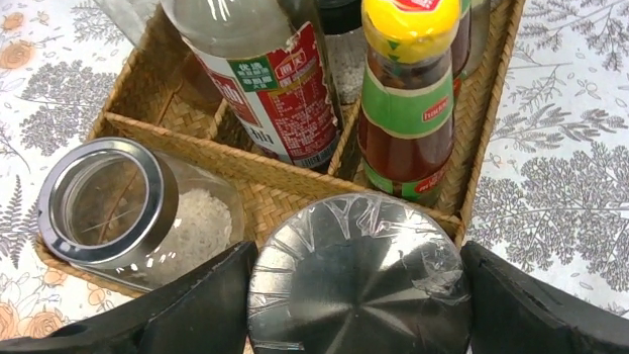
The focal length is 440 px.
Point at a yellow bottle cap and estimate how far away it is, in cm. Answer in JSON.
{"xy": [410, 1], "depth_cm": 14.0}
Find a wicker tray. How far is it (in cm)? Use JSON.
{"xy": [151, 112], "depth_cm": 33.9}
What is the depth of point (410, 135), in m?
0.193
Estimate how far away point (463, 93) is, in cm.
33.4
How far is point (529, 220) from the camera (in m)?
0.308
